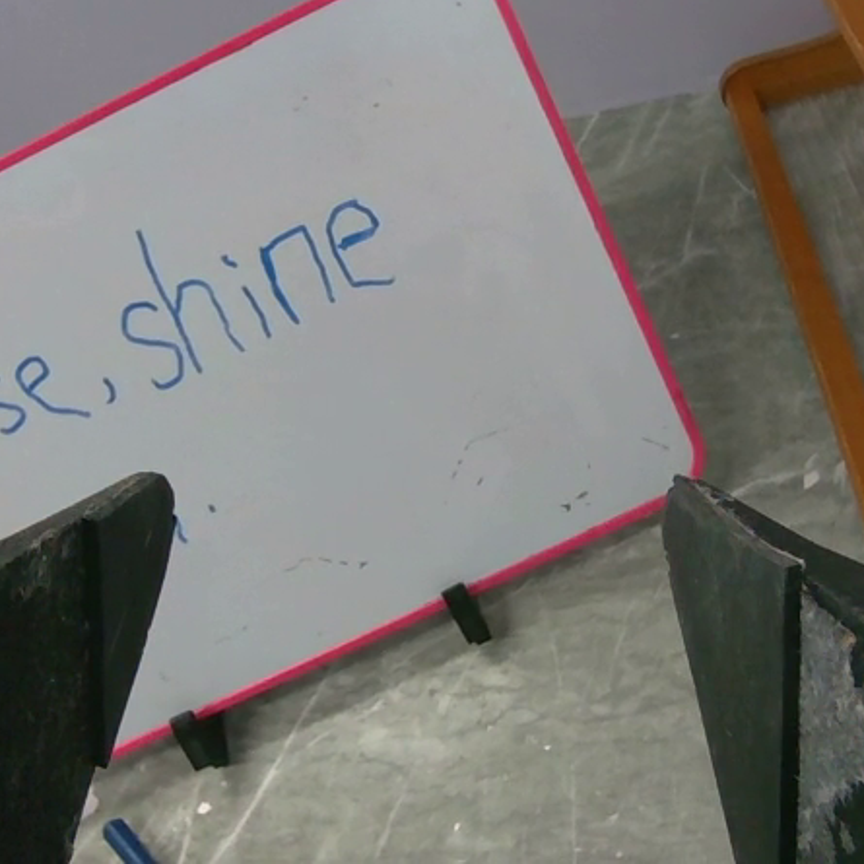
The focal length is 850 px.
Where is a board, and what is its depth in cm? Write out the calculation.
Location: (272, 292)
Edge pixels: (91, 113), (357, 646)
Apparent size = sqrt((357 - 91)^2 + (646 - 113)^2) = 596 px
Physical size: about 29.7 cm
Distance from the camera = focal length * physical size / apparent size = 850 * 29.7 / 596 = 42.4 cm
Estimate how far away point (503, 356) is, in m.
0.421
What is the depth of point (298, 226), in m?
0.409
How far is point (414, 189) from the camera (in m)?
0.407
